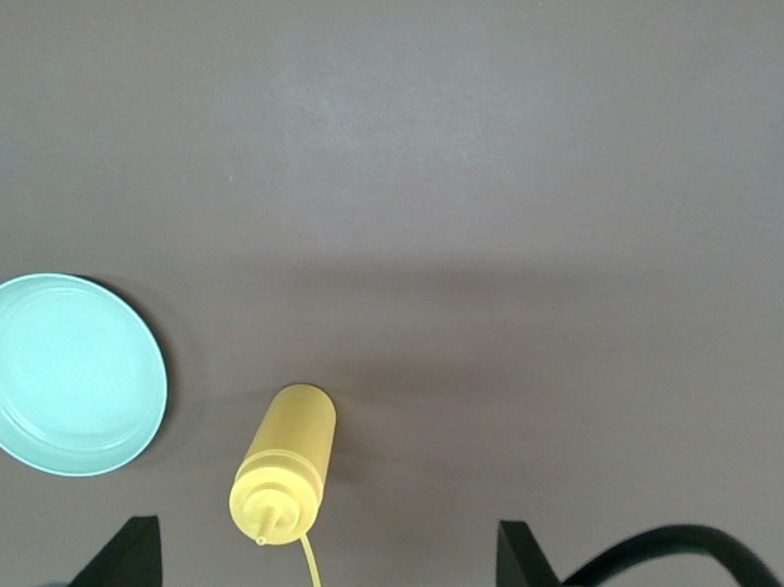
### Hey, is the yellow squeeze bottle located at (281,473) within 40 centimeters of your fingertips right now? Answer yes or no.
Yes

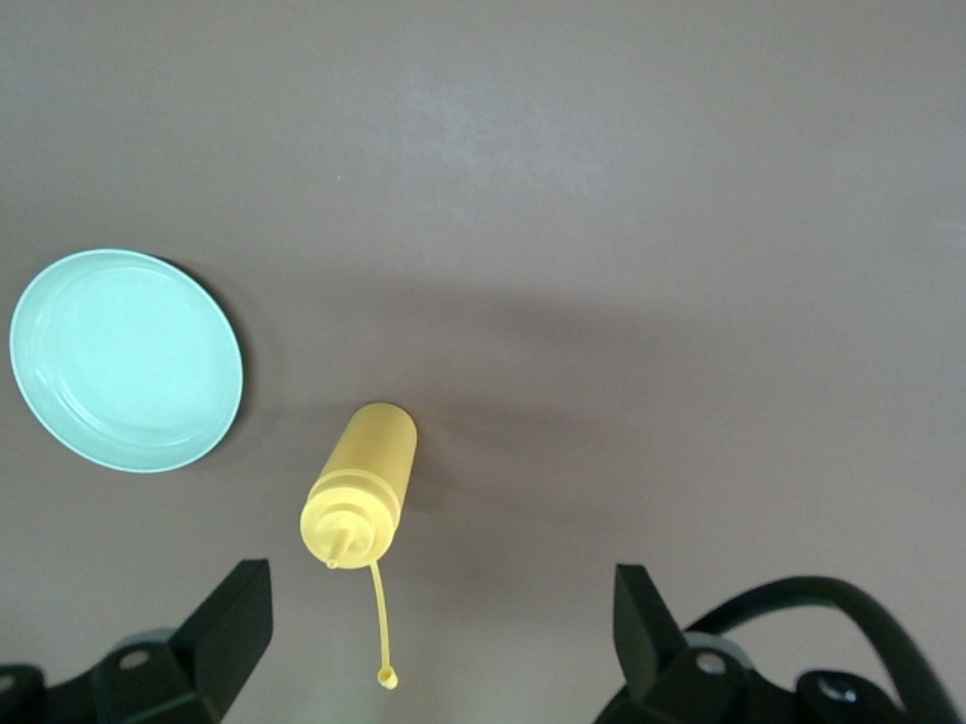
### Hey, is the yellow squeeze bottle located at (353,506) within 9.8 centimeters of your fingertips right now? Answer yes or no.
No

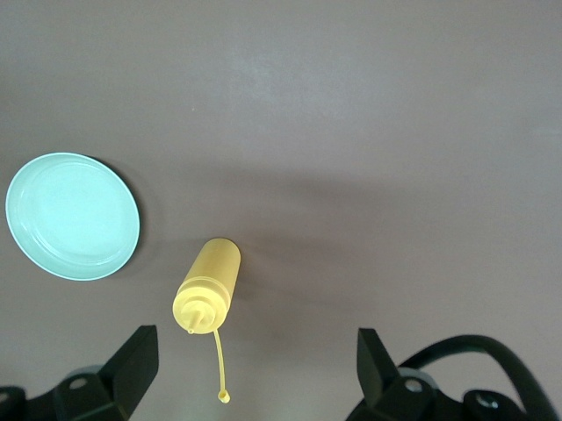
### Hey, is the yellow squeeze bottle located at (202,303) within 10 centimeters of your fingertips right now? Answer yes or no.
No

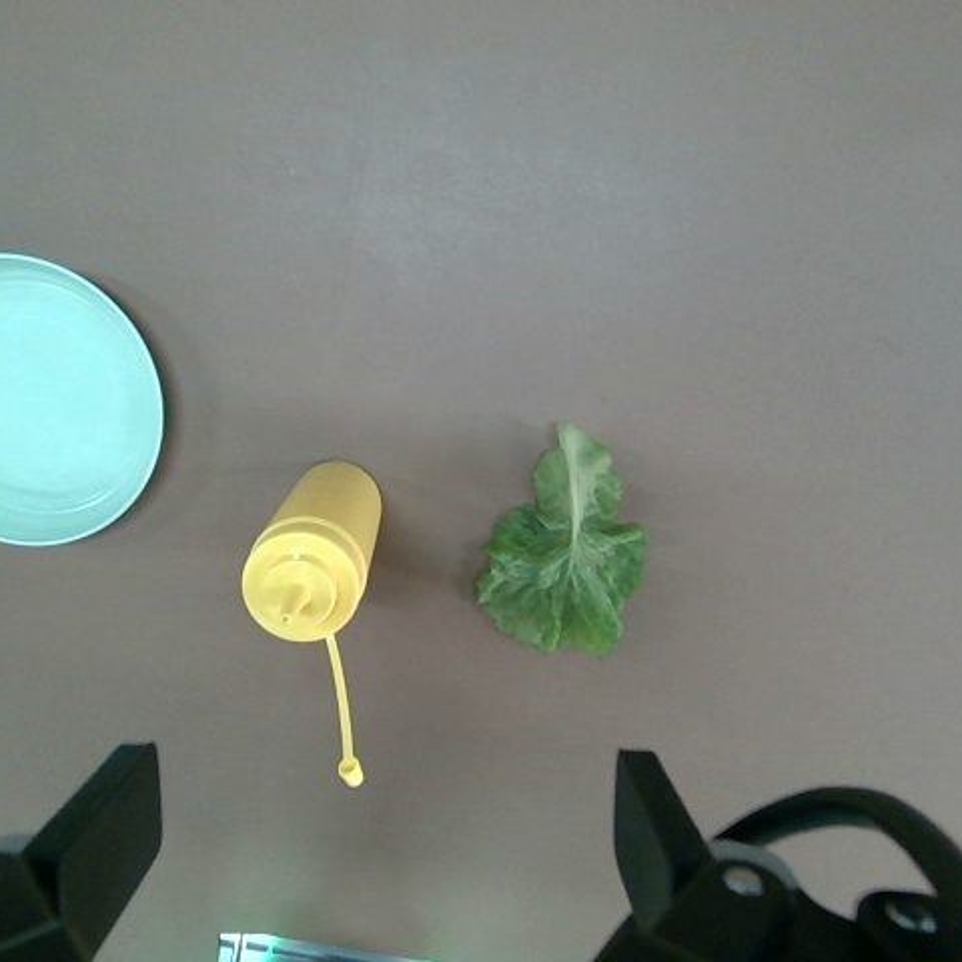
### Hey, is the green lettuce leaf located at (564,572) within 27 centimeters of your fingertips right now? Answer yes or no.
No

